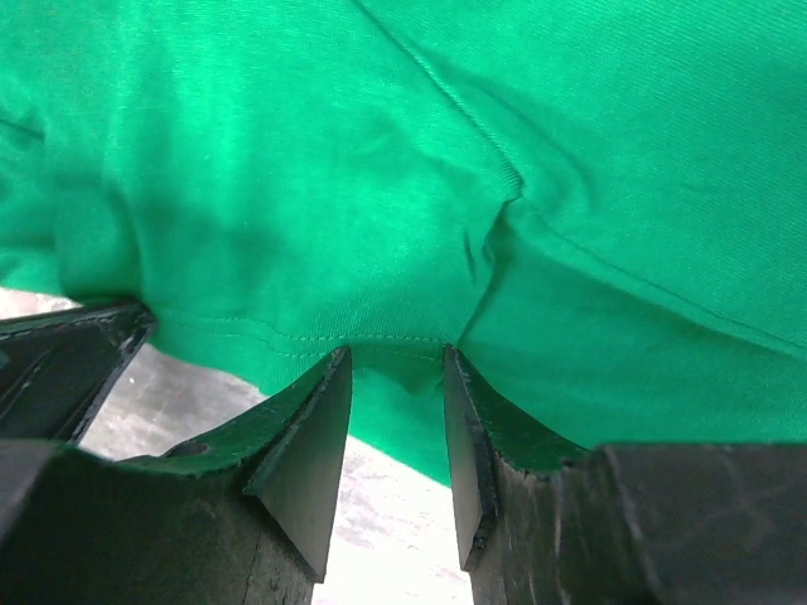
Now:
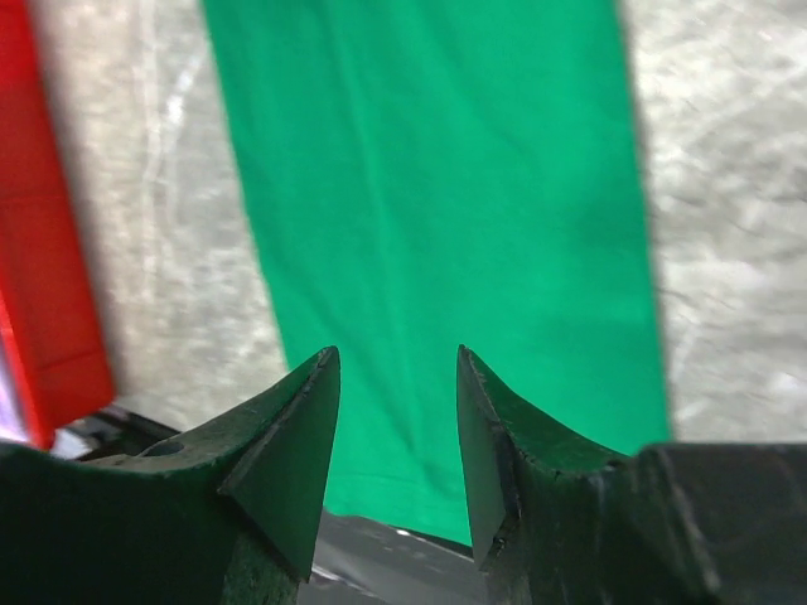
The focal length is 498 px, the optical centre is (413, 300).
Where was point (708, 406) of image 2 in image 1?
out of view
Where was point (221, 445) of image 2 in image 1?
on the gripper
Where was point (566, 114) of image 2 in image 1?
out of view
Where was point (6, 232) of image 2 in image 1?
out of view
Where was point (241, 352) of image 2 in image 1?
hidden
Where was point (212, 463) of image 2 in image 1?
on the gripper
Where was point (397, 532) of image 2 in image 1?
out of view
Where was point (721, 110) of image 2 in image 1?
out of view
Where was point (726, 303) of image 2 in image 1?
out of view
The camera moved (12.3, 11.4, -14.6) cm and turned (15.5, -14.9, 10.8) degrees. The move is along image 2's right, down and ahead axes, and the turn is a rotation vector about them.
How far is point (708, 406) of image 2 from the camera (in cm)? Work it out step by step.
Same point in image 1: out of view, so can't triangulate
Estimated depth ≈ 19.9 cm
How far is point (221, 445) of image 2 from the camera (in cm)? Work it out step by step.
Same point in image 1: it moves with the camera, so can't triangulate
Estimated depth ≈ 7.9 cm
